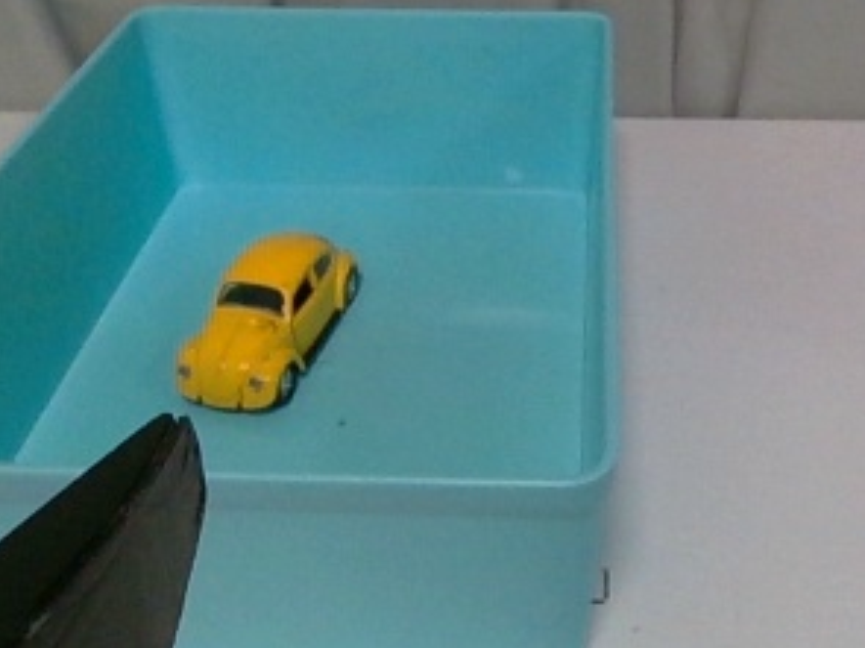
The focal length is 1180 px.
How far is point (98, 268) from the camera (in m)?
0.517
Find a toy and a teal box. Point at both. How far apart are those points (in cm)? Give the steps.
Toy: at (288, 285), depth ≈ 47.1 cm
Teal box: at (145, 189), depth ≈ 57.5 cm
Gap across the image ≈ 10.1 cm
Depth gap = 57.5 − 47.1 = 10.4 cm
Total distance = √(gap across the image² + depth gap²) = √(10.1² + 10.4²) = 14.5 cm
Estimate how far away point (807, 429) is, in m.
0.470
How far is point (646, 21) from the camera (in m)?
0.639
